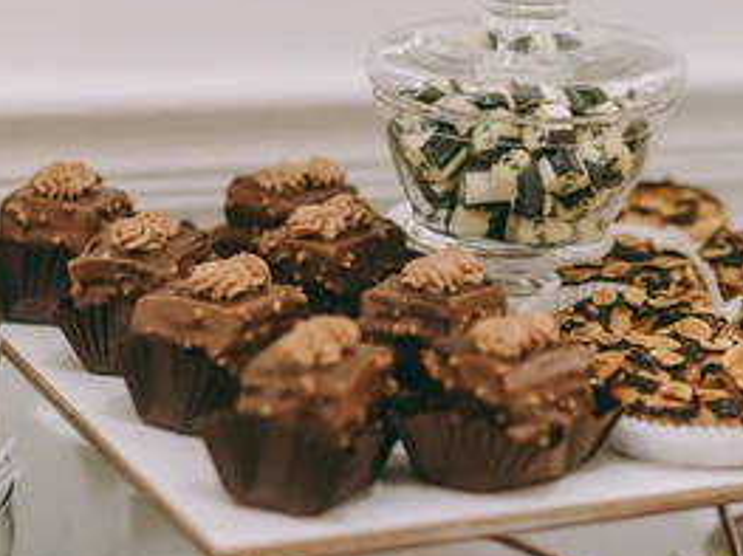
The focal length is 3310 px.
(1) What depth does the camera see the brown paper cupcake liner at (495, 452) at?
Solution: about 0.984 m
(2) Checking: how far is the metal dessert stand at (504, 529) from my camera right now?
Solution: about 0.972 m
